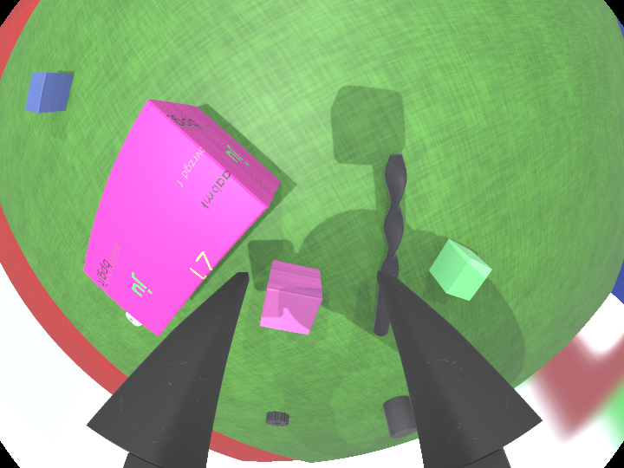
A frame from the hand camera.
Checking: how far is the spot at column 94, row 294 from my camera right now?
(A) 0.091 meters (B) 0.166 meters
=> B
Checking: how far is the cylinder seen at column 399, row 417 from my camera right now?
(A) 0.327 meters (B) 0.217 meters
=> B
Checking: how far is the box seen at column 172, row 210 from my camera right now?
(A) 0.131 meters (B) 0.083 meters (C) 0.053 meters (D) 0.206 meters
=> B
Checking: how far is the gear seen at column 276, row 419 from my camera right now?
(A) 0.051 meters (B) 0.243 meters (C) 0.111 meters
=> B
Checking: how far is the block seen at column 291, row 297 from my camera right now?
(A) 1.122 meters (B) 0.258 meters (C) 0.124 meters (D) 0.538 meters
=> C
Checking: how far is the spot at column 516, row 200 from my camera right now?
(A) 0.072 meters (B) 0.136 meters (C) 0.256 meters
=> B
